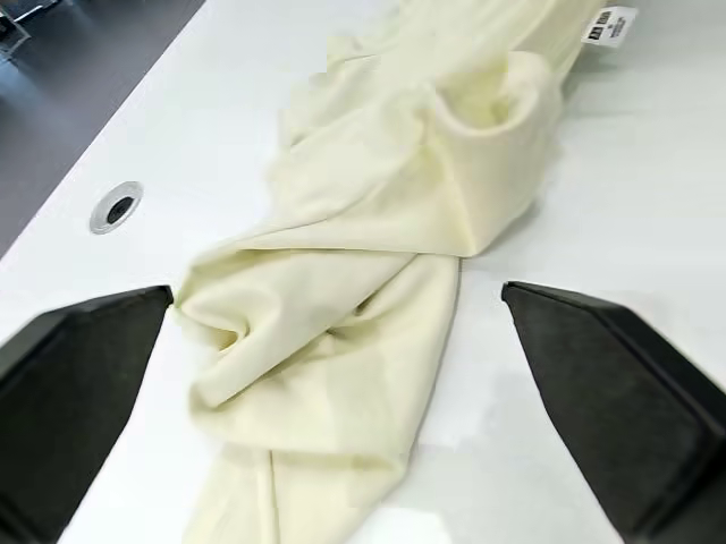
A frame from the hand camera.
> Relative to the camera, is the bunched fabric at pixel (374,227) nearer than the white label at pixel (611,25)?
Yes
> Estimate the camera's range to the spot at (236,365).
Its depth is about 15.3 centimeters.
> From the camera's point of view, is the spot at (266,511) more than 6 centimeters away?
Yes
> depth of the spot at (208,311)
The camera is 16.1 centimeters from the spot at (208,311).
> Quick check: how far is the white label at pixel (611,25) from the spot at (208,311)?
approx 27.8 centimeters
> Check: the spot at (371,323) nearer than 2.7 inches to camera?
No
